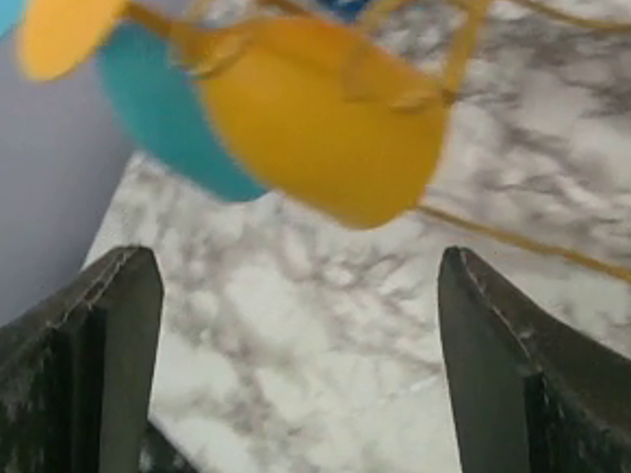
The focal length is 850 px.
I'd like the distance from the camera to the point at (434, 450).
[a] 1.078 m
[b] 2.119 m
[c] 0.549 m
c
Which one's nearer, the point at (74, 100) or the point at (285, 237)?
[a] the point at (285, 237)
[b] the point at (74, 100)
a
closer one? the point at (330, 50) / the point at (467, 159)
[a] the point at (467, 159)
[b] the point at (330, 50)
b
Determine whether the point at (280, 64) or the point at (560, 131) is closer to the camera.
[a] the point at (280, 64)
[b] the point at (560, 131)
a
